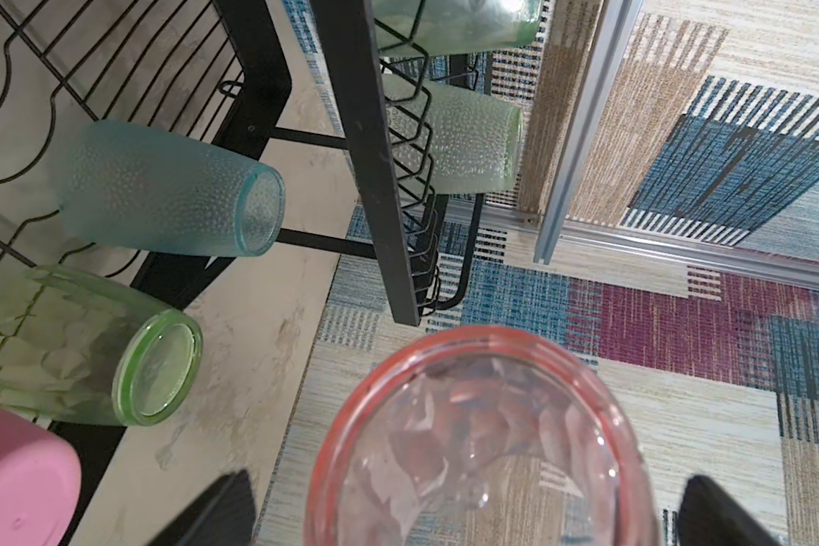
Which of the teal cup at (x=170, y=190) or the ribbed green cup at (x=79, y=357) leaves more empty space between itself and the top of the image?
=> the ribbed green cup
Moving sideways at a steady speed, the ribbed green cup at (x=79, y=357) would exit the picture slowest by heading which way, right or left?
=> right
Would turning the camera to the right make the teal cup at (x=170, y=190) drift toward the edge of the frame?
=> yes
Splitting the photo down the middle, which half would be safe to throw away if the ribbed green cup at (x=79, y=357) is needed, right or left?
=> right
Rotate this image 180 degrees: would the ribbed green cup at (x=79, y=357) then appear higher than the teal cup at (x=170, y=190)?
=> yes
